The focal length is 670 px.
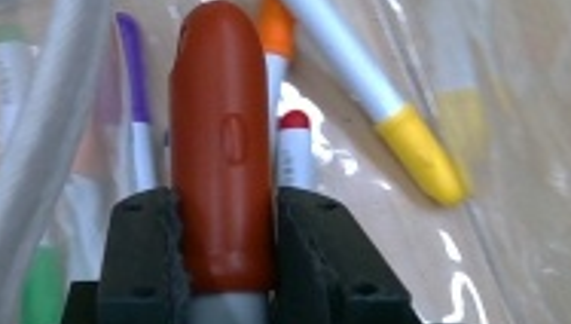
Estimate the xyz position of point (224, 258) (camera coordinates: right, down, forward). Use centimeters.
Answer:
(-0.9, 1.4, 9.9)

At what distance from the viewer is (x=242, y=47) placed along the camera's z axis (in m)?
0.12

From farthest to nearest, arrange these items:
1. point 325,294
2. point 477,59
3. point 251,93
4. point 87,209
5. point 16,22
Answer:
point 477,59 > point 16,22 > point 87,209 > point 251,93 > point 325,294

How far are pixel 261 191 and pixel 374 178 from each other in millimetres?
185

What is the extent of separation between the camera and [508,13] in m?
0.33

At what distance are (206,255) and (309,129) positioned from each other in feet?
0.58

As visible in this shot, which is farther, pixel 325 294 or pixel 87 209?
pixel 87 209

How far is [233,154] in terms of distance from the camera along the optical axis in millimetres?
110

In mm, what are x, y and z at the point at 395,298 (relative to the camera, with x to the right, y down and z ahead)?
(12, 15, 77)

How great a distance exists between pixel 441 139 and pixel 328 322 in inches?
9.30

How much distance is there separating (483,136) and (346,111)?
0.06m

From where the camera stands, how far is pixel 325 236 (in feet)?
0.30

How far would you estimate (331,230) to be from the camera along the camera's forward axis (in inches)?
3.64

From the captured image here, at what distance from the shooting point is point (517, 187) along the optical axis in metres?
0.31

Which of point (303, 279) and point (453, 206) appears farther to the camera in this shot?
point (453, 206)

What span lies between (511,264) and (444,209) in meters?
0.04

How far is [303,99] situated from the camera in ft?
0.95

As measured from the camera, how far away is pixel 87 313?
0.267 feet

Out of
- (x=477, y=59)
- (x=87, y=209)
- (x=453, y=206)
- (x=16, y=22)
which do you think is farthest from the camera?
(x=477, y=59)

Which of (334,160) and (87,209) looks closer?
(87,209)

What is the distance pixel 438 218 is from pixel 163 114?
124mm

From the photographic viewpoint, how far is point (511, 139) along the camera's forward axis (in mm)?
314

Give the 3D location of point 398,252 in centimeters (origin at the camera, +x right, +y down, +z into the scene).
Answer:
(4.5, 3.8, 28.6)
